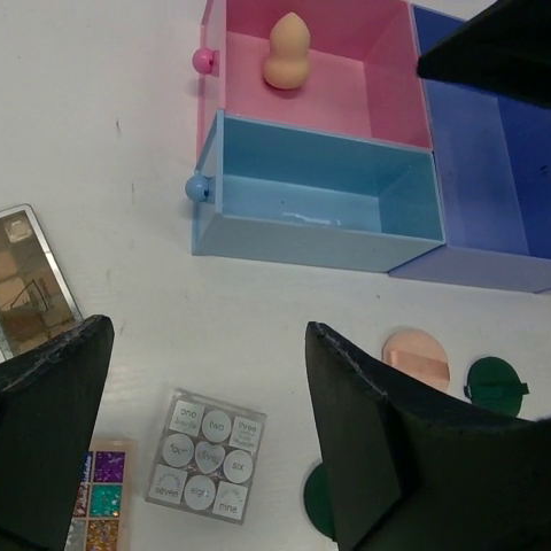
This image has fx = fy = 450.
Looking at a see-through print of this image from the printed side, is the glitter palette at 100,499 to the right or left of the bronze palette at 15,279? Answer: right
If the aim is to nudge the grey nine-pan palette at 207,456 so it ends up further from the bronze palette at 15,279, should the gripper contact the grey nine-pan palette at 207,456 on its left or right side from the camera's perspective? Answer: left
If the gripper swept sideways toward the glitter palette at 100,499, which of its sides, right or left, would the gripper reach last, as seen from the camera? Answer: left
